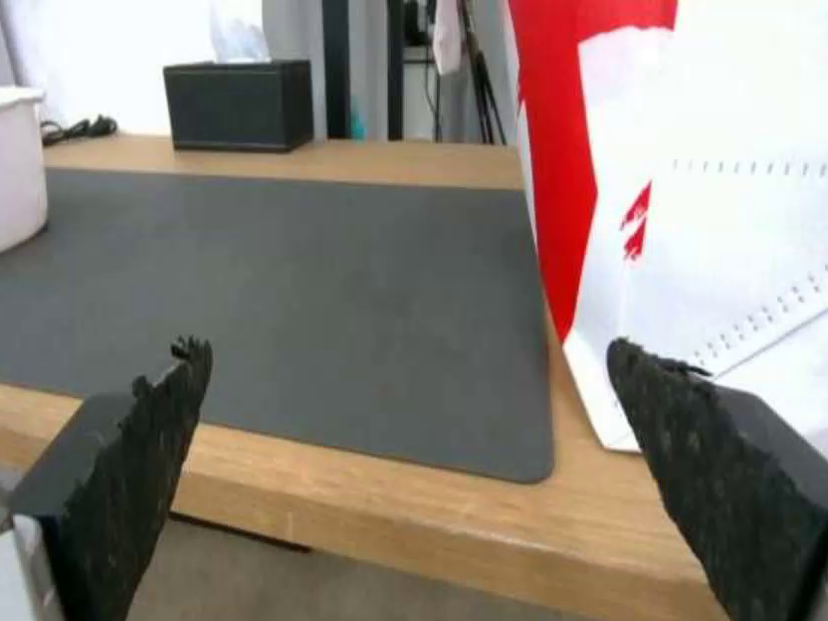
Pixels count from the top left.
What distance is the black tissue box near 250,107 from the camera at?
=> 74.0 centimetres
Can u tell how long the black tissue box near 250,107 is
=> 22.7 centimetres
